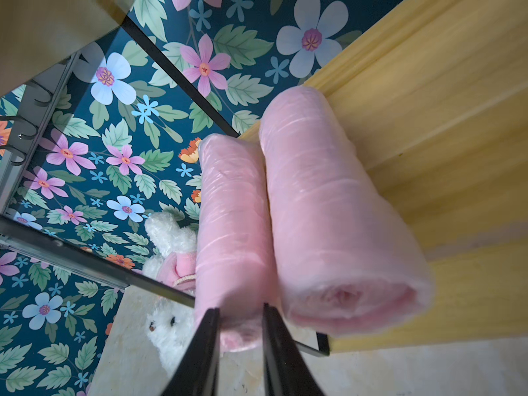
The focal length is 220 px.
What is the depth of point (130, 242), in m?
0.64
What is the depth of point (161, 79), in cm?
33.4
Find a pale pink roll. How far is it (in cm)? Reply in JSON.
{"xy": [236, 277], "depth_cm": 10.3}
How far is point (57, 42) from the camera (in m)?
0.13
